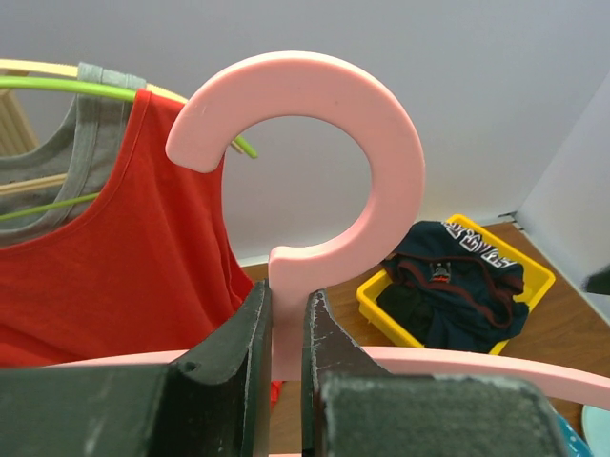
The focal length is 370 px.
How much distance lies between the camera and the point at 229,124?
0.336ft

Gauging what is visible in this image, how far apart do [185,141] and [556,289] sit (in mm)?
943

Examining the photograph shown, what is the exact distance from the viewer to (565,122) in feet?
2.718

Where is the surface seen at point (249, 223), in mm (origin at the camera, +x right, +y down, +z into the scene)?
(-126, -17, 754)

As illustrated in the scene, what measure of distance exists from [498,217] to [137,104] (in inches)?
38.44

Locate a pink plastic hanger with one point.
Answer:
[396, 171]

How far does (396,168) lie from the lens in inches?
4.34

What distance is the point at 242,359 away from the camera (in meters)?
0.076

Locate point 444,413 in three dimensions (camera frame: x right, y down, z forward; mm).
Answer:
(11, 16, 31)

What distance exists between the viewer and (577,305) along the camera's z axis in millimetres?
800

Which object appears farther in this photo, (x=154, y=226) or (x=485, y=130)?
(x=485, y=130)

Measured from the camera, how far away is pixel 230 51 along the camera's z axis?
1.687 ft

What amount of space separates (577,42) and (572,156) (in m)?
0.278

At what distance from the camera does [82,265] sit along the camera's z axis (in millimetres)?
360

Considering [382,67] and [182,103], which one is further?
[382,67]

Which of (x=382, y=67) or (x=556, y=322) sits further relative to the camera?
(x=556, y=322)

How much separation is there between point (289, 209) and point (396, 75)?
0.320 meters

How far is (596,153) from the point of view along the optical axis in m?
0.810
